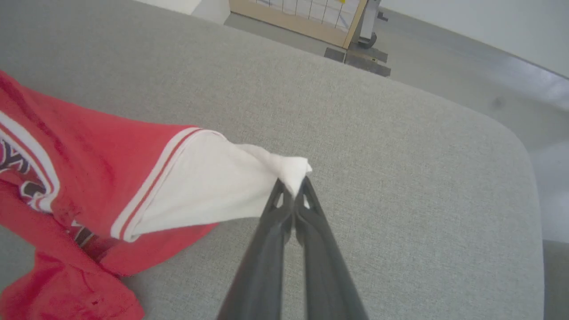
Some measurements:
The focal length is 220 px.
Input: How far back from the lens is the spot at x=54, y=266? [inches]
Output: 6.7 in
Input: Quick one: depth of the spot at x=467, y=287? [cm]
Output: 23.5 cm
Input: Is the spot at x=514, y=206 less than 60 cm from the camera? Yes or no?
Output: yes
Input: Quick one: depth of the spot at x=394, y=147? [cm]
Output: 28.5 cm
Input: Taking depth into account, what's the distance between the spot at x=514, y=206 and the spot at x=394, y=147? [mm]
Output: 181 mm
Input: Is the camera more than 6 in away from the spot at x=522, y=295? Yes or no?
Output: yes
